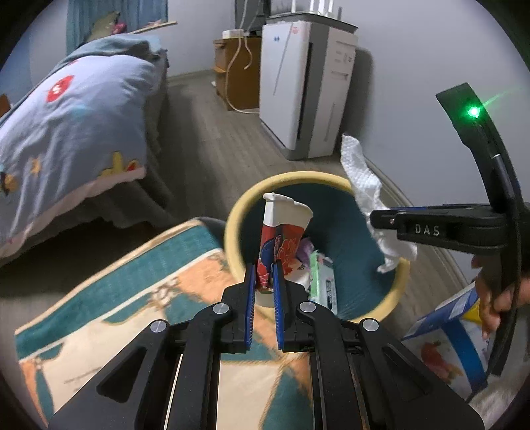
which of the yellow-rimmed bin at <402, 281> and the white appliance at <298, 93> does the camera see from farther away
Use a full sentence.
Looking at the yellow-rimmed bin at <402, 281> and the white appliance at <298, 93>, the one further back is the white appliance.
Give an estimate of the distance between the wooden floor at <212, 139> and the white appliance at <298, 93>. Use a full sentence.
The actual distance between the wooden floor at <212, 139> and the white appliance at <298, 93> is close to 48.9 centimetres.
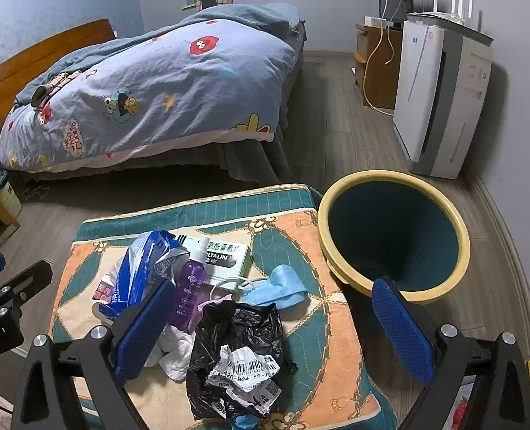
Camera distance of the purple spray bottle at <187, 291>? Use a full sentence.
The estimated depth of the purple spray bottle at <187, 291> from the camera is 28.8 centimetres.
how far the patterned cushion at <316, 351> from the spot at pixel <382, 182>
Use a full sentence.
The direct distance between the patterned cushion at <316, 351> and the spot at pixel <382, 182> works out to 31.8 centimetres.
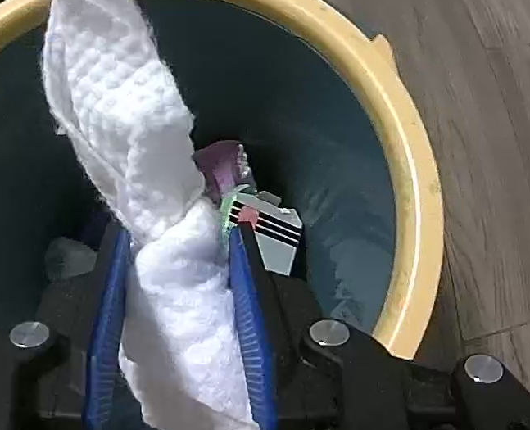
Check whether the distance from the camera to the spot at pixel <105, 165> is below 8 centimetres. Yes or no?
no
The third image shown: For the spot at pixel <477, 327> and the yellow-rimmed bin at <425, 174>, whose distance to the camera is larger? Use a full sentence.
Of the spot at pixel <477, 327> and the yellow-rimmed bin at <425, 174>, the more remote from the camera is the spot at pixel <477, 327>.
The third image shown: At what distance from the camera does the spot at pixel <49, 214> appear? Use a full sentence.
The camera is separated from the spot at pixel <49, 214> by 34.1 centimetres.
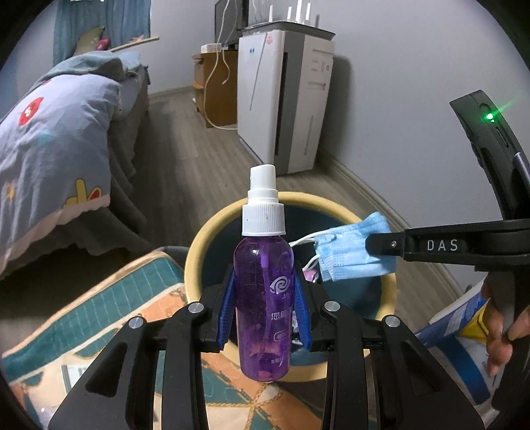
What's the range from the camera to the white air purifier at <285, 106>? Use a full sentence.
In camera coordinates, the white air purifier at <285, 106> has a depth of 60.8 centimetres.
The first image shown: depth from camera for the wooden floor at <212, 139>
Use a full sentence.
The wooden floor at <212, 139> has a depth from the camera of 91.4 centimetres.
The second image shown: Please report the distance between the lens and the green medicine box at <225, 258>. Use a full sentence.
The photo places the green medicine box at <225, 258> at a depth of 33.6 centimetres.
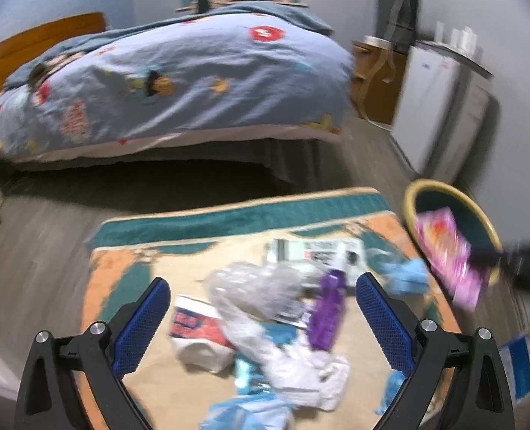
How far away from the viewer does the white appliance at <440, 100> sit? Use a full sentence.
The camera sees the white appliance at <440, 100> at a depth of 59.6 centimetres.
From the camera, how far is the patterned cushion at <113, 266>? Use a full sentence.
The photo places the patterned cushion at <113, 266> at a depth of 28.3 centimetres.
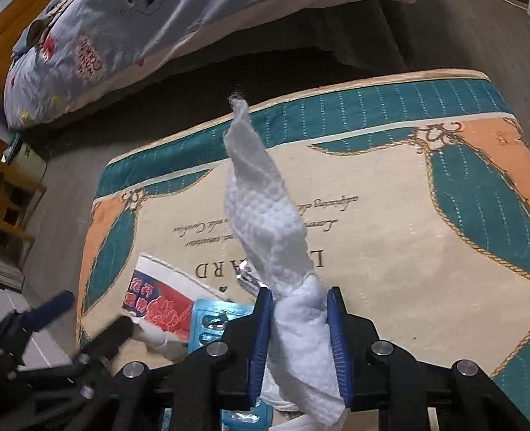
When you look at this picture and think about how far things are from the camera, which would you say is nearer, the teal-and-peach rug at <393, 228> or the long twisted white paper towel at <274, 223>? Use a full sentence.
Between the long twisted white paper towel at <274, 223> and the teal-and-peach rug at <393, 228>, the nearer to the camera turns out to be the long twisted white paper towel.
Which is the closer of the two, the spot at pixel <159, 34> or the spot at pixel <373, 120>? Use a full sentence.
Comparing the spot at pixel <159, 34> with the spot at pixel <373, 120>, the nearer to the camera is the spot at pixel <373, 120>.
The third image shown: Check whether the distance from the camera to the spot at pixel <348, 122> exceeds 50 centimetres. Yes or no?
no
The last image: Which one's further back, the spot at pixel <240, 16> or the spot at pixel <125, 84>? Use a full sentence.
Between the spot at pixel <125, 84> and the spot at pixel <240, 16>, the one that lies farther from the camera is the spot at pixel <125, 84>.
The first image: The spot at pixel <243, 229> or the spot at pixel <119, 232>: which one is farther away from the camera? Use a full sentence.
Of the pair the spot at pixel <243, 229> and the spot at pixel <119, 232>, the one farther out is the spot at pixel <119, 232>.
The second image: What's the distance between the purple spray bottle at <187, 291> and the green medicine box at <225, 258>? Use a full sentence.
The actual distance between the purple spray bottle at <187, 291> and the green medicine box at <225, 258> is close to 7.4 centimetres.
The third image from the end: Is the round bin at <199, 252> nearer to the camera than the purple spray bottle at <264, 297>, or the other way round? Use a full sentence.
Comparing the purple spray bottle at <264, 297> and the round bin at <199, 252>, the smaller distance from the camera belongs to the purple spray bottle.
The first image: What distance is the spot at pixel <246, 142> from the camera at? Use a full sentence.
The distance between the camera and the spot at pixel <246, 142> comes out to 90.2 centimetres.
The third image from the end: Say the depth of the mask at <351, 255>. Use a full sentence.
The camera sees the mask at <351, 255> at a depth of 17.0 centimetres.
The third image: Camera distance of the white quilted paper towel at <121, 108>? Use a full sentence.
The distance between the camera and the white quilted paper towel at <121, 108> comes out to 10.6 centimetres.
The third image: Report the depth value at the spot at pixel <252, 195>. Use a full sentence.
The z-distance from the camera to the spot at pixel <252, 195> is 36.9 centimetres.
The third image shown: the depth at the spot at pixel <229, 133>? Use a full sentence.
The camera is separated from the spot at pixel <229, 133> by 36.2 centimetres.
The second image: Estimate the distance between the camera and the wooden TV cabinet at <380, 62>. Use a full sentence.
Seen from the camera, the wooden TV cabinet at <380, 62> lies at a depth of 101.3 centimetres.
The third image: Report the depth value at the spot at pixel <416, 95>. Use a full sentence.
The range from the camera to the spot at pixel <416, 95> is 51.0 centimetres.
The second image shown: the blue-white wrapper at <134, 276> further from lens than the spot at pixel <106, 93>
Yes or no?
no
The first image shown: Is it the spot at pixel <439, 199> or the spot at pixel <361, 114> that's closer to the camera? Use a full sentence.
Between the spot at pixel <439, 199> and the spot at pixel <361, 114>, the one more in the foreground is the spot at pixel <439, 199>.
